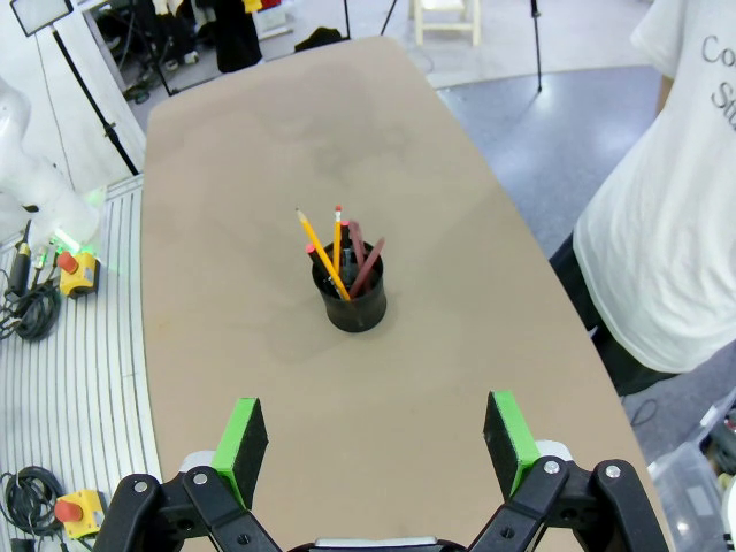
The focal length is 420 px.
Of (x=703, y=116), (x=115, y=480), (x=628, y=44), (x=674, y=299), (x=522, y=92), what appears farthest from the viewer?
(x=628, y=44)

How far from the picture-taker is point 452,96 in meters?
2.18

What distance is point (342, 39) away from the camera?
6.587 feet

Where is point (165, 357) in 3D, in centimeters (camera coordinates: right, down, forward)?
(-29.2, 10.3, 54.6)

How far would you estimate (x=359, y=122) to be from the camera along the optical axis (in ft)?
2.42

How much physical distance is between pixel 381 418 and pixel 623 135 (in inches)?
91.13

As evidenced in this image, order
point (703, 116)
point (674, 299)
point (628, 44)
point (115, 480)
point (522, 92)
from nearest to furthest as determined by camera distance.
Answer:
point (703, 116) < point (674, 299) < point (115, 480) < point (522, 92) < point (628, 44)

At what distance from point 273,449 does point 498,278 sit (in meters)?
0.38

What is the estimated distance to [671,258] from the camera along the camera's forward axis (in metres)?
0.46

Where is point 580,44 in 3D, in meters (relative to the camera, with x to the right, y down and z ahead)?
(1.567, -1.782, 2.443)

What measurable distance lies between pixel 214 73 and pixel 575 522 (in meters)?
3.13

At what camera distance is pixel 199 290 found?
1.946 feet

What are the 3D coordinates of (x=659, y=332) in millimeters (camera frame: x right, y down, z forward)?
(451, 74, 534)

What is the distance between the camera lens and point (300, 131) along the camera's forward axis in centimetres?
73.8

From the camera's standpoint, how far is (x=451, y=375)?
508 mm

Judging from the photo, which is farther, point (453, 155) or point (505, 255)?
point (453, 155)

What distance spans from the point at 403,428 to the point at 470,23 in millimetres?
2858

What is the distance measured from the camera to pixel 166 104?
2.756 ft

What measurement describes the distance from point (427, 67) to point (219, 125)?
1.98 metres

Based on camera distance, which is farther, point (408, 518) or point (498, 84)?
point (498, 84)

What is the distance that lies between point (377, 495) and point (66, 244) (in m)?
0.83

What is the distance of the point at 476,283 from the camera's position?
56.6 centimetres
